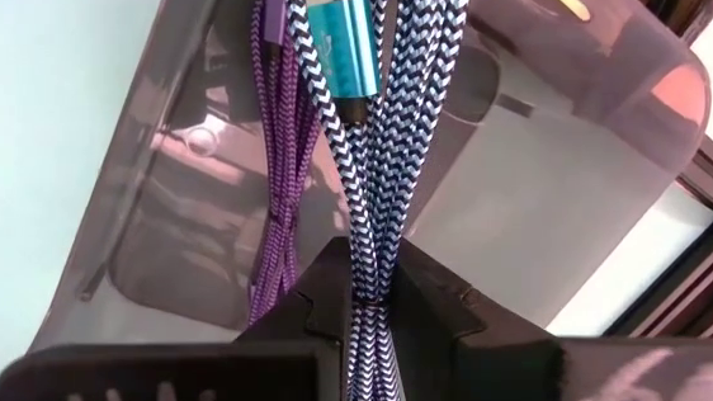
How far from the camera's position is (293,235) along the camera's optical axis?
0.520ft

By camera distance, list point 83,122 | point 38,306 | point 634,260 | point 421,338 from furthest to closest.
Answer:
point 634,260
point 38,306
point 83,122
point 421,338

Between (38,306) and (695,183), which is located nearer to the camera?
(38,306)

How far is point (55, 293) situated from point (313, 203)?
119 millimetres

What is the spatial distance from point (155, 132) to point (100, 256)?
0.062 meters

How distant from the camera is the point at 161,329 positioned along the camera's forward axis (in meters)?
0.193

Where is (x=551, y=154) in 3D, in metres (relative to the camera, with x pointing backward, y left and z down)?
(-0.198, -0.091, -0.022)

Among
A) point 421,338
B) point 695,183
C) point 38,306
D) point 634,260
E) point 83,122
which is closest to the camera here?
point 421,338

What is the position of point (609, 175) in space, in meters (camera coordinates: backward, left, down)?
(-0.212, -0.127, -0.013)

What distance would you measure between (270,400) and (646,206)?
25.2 centimetres

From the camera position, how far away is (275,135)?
0.143 m

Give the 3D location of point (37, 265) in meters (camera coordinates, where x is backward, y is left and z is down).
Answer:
(-0.165, 0.133, 0.027)

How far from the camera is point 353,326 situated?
9.3cm

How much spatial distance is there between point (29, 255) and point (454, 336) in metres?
0.180

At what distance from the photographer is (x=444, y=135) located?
0.184 m

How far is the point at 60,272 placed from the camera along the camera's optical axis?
169mm

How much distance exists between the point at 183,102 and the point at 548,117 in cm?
15.5

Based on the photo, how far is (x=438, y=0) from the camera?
7.2cm

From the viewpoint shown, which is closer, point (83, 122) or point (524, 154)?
point (83, 122)

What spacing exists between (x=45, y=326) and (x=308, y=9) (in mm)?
191

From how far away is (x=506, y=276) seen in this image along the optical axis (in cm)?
22.5

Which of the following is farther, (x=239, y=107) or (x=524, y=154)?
(x=524, y=154)

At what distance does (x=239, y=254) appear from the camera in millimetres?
185
